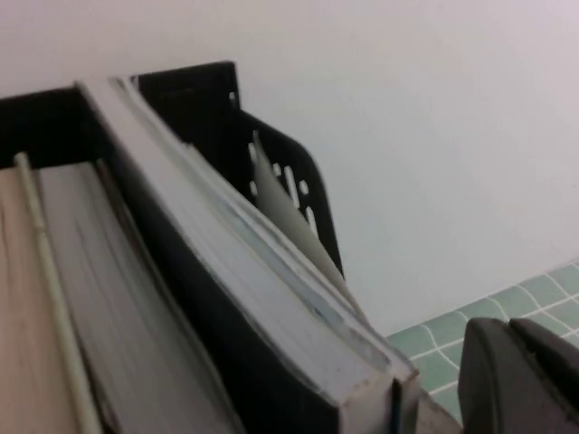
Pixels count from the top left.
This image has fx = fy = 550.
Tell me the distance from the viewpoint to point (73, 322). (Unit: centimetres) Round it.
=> 16
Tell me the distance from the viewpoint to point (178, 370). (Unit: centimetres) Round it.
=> 15
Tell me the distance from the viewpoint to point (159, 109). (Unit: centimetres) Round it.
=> 34
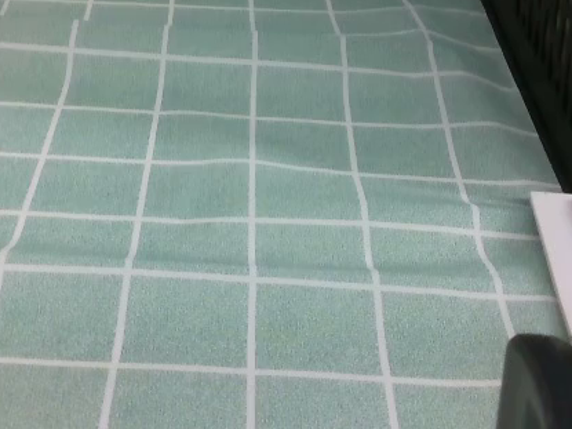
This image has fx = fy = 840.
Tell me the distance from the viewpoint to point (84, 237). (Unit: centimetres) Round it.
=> 36
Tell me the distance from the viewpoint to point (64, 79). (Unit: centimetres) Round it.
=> 44
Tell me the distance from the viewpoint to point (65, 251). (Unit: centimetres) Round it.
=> 35
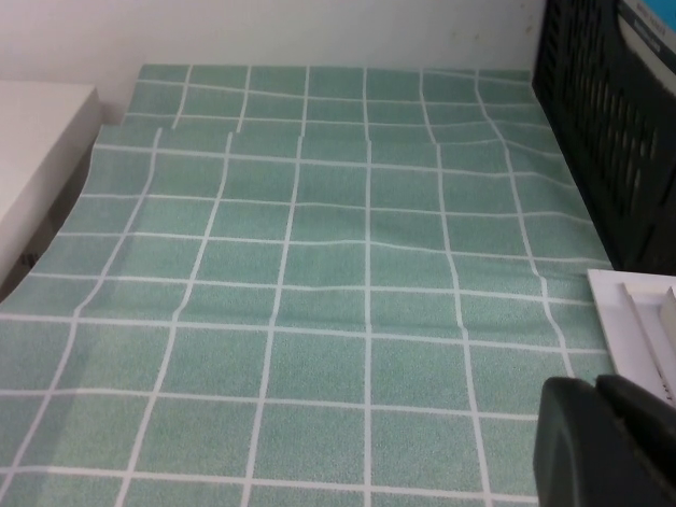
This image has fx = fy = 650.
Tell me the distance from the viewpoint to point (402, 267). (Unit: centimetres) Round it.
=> 39
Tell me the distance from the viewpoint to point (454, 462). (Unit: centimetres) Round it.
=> 29
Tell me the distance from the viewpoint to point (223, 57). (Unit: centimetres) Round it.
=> 58
